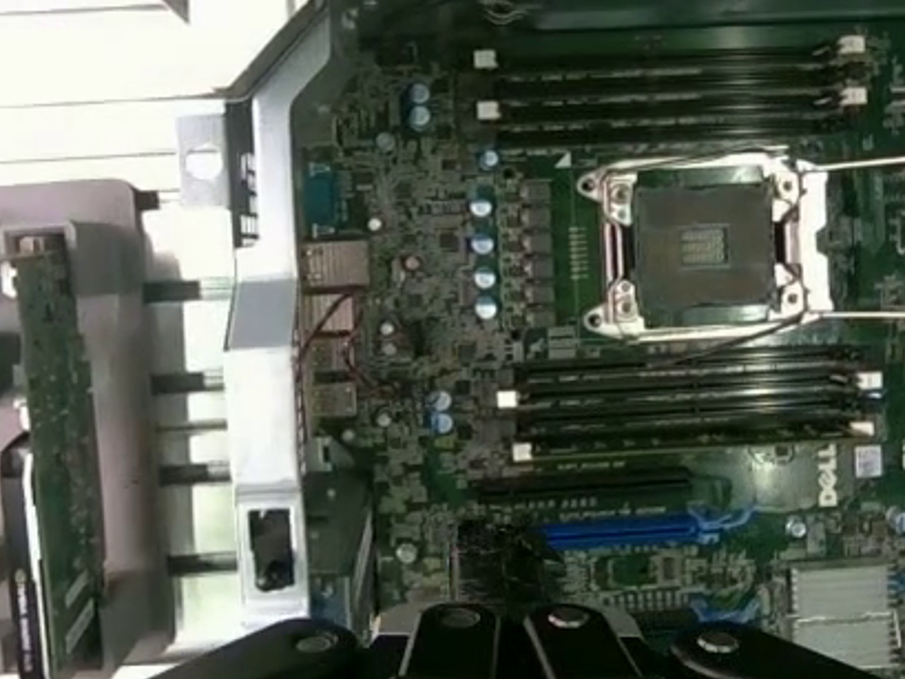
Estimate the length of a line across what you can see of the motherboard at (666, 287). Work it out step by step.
True size ≈ 25.1 cm
Endpoints: (666, 32), (666, 633)
Size in the image = 633 - 32 = 601 px
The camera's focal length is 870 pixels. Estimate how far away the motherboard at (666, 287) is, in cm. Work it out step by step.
Depth = focal length × true size / size in the image = 870 × 25.1 / 601 = 36.3 cm
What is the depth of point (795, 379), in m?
0.36
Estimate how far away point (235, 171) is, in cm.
22.2
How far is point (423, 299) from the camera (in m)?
0.36
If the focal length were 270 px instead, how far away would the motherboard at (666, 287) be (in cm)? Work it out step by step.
Depth = focal length × true size / size in the image = 270 × 25.1 / 601 = 11.3 cm
